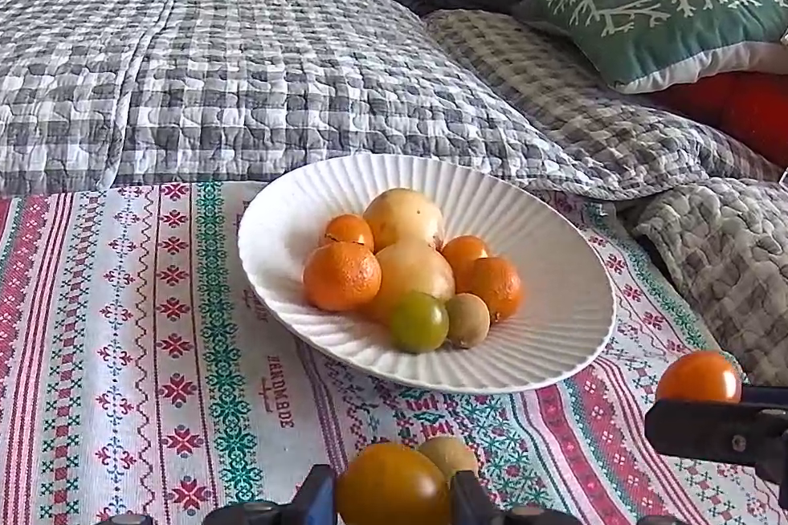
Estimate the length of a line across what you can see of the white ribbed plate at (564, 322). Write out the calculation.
Real size ≈ 20.8 cm
Edges: (241, 224), (613, 323)
Size in the image = √((613 - 241)² + (323 - 224)²) = 385 px
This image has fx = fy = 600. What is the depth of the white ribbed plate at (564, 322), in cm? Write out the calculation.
Distance from the camera = focal length × real size / size in the image = 600 × 20.8 / 385 = 32.4 cm
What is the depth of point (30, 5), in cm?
52.5
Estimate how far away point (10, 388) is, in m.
0.245
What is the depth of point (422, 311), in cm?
28.3
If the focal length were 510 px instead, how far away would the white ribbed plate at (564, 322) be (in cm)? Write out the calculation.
Distance from the camera = focal length × real size / size in the image = 510 × 20.8 / 385 = 27.6 cm
